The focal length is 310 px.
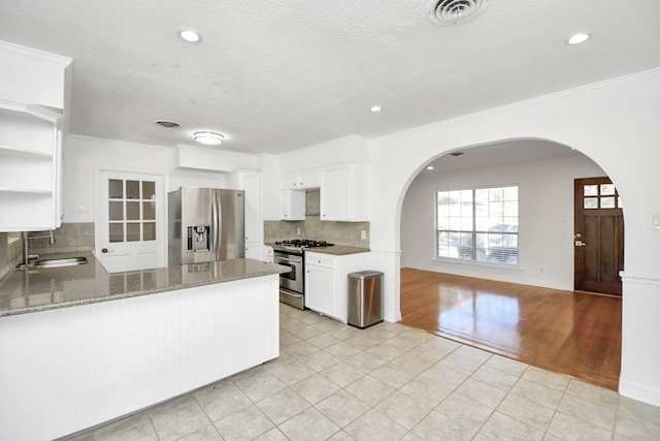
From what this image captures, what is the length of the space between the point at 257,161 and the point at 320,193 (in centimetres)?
132

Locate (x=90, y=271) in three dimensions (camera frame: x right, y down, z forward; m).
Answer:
(-2.06, 0.43, 2.63)

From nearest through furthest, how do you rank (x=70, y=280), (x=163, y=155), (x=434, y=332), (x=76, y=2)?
(x=76, y=2) → (x=70, y=280) → (x=434, y=332) → (x=163, y=155)

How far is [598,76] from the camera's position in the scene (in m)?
2.37

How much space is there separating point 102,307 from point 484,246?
22.3ft

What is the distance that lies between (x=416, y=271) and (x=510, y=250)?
2125 millimetres

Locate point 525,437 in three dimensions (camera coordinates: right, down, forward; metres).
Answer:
(1.23, 1.37, 1.93)

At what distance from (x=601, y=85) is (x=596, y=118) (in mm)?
254

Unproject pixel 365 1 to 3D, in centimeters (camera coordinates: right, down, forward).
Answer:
(18, -111, 156)

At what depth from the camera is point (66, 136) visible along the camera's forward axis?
375 cm

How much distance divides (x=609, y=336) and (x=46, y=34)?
5.70 metres

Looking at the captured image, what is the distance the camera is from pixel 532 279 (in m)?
6.00

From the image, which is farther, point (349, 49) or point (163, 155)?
point (163, 155)

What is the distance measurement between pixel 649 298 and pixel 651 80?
163 cm

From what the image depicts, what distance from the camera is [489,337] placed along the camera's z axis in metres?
3.50

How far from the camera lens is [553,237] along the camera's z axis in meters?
5.77

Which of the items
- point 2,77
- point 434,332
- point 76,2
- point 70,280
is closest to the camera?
point 76,2

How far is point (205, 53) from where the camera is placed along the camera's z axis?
2039 millimetres

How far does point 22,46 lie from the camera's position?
191 cm

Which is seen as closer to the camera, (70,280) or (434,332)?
(70,280)

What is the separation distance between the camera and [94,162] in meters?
4.09

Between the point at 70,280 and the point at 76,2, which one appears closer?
the point at 76,2

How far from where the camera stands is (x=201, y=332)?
2.38m
